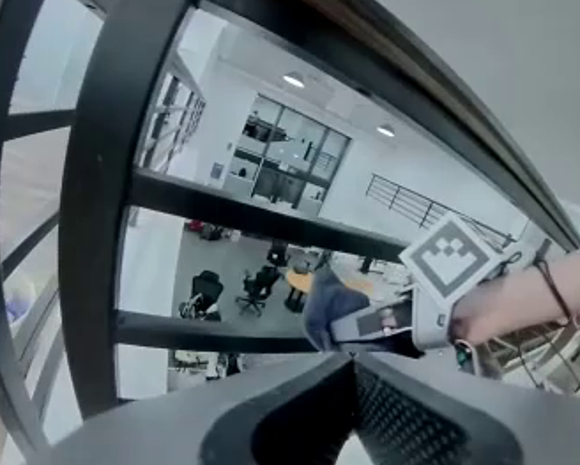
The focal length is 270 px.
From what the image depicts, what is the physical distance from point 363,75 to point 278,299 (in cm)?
709.1

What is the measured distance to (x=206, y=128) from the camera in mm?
7855

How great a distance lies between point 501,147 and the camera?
1.117ft

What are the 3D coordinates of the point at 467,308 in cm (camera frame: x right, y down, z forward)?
(16.2, 7.4, 21.0)

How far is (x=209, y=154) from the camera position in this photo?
8.225 metres

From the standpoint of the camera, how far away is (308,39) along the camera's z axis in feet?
0.728

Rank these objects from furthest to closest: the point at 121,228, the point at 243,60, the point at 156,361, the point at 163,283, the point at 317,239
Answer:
1. the point at 243,60
2. the point at 163,283
3. the point at 156,361
4. the point at 317,239
5. the point at 121,228

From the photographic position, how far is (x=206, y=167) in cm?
834.8

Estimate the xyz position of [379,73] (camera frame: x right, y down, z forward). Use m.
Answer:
(0.090, -0.173, 0.249)

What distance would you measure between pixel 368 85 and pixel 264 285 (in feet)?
18.742

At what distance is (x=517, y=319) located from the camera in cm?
18.5

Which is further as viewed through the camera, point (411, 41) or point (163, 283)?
point (163, 283)

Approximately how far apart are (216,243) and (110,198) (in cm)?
891.4

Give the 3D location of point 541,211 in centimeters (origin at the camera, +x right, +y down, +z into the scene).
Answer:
(63.1, -4.9, 49.0)

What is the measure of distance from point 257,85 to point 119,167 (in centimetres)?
872.9

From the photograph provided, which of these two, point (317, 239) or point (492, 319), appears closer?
point (492, 319)

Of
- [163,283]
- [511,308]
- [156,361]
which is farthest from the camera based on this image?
[163,283]

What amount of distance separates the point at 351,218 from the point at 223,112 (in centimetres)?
612.6

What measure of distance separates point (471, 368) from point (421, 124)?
0.968ft

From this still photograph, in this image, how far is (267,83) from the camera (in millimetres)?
7487

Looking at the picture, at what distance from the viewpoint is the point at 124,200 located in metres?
0.238

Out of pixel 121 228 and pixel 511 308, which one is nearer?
pixel 511 308

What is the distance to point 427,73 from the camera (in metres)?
0.254
